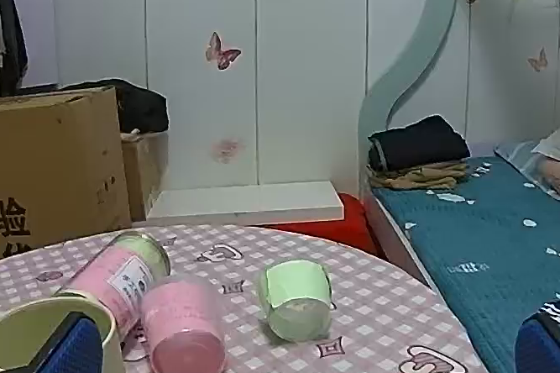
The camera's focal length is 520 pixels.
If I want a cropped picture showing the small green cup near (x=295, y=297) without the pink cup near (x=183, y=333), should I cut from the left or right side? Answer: Left.
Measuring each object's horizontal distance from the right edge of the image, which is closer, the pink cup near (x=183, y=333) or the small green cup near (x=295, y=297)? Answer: The small green cup.
